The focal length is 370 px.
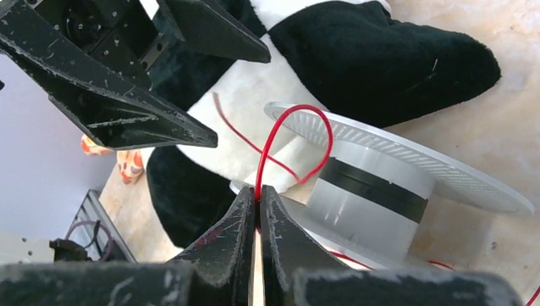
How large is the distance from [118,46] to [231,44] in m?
0.073

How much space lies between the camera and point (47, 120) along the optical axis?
2.501 feet

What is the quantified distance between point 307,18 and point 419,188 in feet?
0.563

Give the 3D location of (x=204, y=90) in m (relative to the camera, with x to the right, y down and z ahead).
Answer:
(-0.066, -0.063, 0.364)

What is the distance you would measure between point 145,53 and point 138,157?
18.16 inches

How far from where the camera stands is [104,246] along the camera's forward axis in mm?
719

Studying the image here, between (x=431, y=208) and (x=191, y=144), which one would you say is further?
(x=431, y=208)

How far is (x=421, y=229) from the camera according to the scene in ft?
1.130

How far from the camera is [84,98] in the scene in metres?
0.212

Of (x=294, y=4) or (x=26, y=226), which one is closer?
(x=294, y=4)

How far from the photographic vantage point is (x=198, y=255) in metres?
0.080

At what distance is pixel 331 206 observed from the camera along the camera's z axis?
25.3cm

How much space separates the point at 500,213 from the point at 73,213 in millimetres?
879

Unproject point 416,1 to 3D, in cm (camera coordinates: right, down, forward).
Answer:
(17.4, -18.0, 42.7)

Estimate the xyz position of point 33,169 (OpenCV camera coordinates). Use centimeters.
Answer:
(-51.0, 3.5, 78.2)

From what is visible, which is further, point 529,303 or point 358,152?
point 529,303

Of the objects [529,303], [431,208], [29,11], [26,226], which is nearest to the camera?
[29,11]

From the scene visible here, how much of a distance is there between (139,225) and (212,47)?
0.516 m

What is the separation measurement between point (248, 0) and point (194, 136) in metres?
0.194

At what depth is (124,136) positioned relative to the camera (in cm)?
23.5

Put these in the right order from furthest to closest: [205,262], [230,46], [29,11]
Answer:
1. [230,46]
2. [29,11]
3. [205,262]

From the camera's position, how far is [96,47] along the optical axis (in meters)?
0.220

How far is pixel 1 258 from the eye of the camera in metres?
0.482
